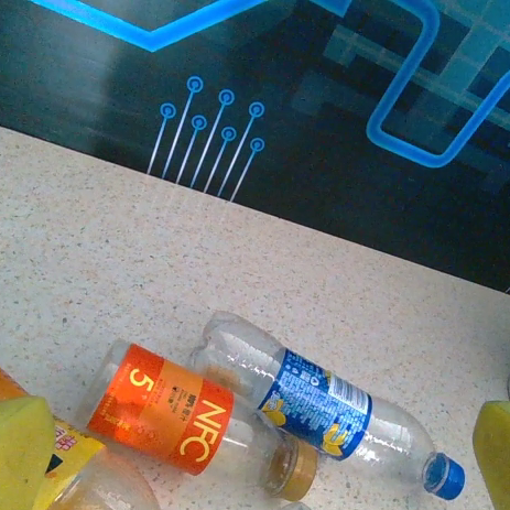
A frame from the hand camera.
To approach the orange NFC bottle at <144, 402> from its side facing toward the gripper, should you come in from the right or left, in the camera's view? -> Right
If the arm carries something sideways from the orange NFC bottle at <144, 402> to the gold cap at <296, 487>, which direction does it move across the picture, right or left? -> Right
In photo terms, if a rope tied to the blue-labelled bottle at <362, 430> is pulled rightwards, does the blue-labelled bottle at <362, 430> move away from the centre or toward the centre? -> Away from the centre
Suppose a camera move to centre the blue-labelled bottle at <362, 430> is too large. Which side of centre will the blue-labelled bottle at <362, 430> end up on, left or right? -> Left
